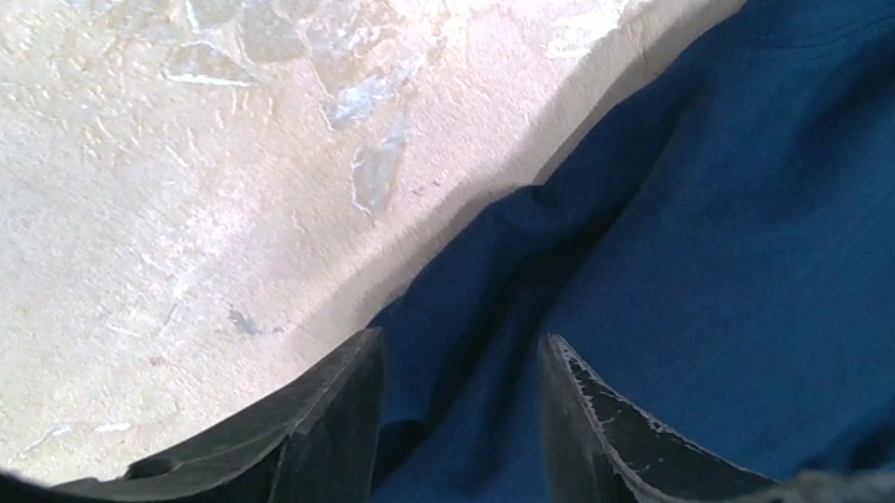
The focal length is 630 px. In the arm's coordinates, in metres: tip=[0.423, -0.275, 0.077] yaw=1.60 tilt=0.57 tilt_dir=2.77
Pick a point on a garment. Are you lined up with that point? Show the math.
Garment: pixel (805, 247)
Spot straight below the gripper: (424, 260)
Gap right in the picture ~ 0.120 m
Gap up in the picture ~ 0.004 m
Picture right, in the arm's axes = (cos(yaw), sin(yaw)) = (cos(1.60), sin(1.60)) = (-0.029, 1.000)
Picture up, in the arm's axes = (-sin(yaw), cos(yaw)) = (-1.000, -0.029)
Move = gap right * picture right + gap up * picture up = 0.120 * (-0.029, 1.000) + 0.004 * (-1.000, -0.029) = (-0.007, 0.120) m
Target = tip + move = (0.423, -0.275) + (-0.007, 0.120) = (0.416, -0.155) m
Distance to move = sqrt((-0.007)**2 + 0.120**2) = 0.120 m
Lined up (within 0.02 m)? 0.120 >= 0.02, so no
